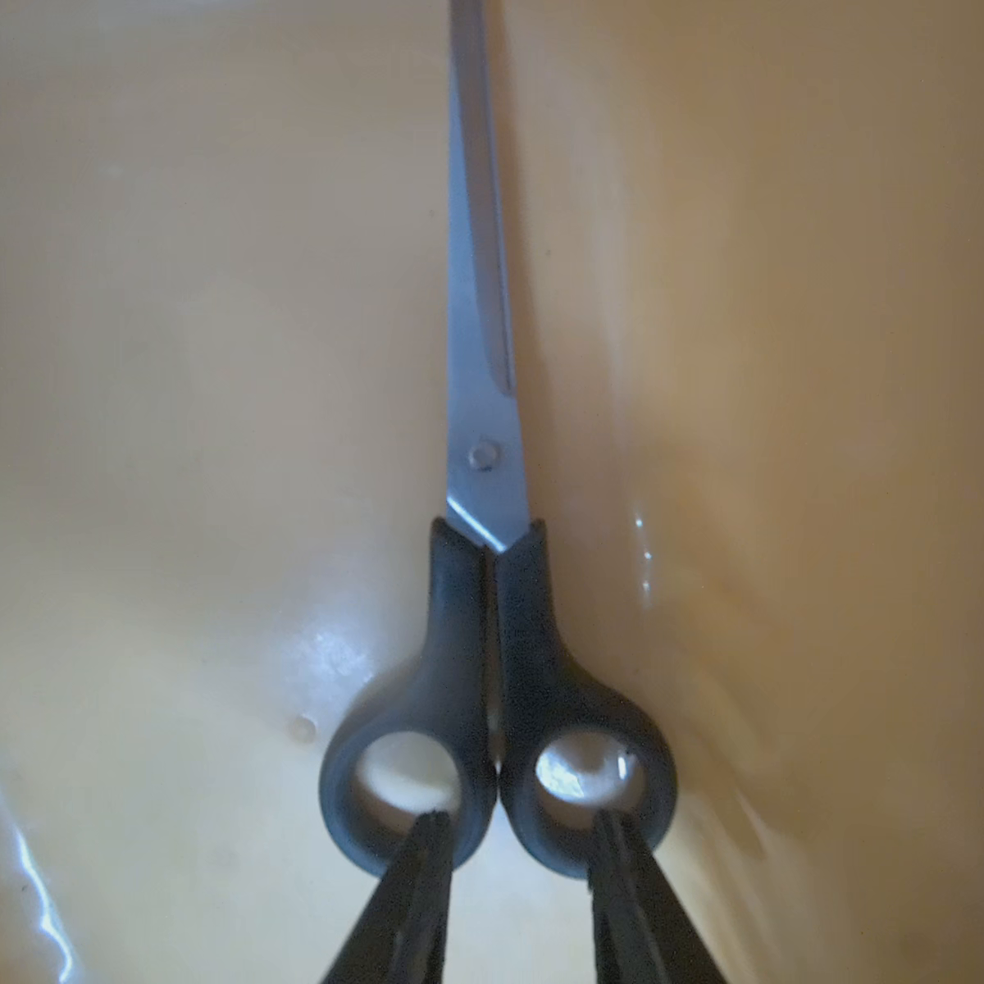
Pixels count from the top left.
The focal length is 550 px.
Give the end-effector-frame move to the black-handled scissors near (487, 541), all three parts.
left by 0.3 inches / up by 1.5 inches / forward by 0.9 inches
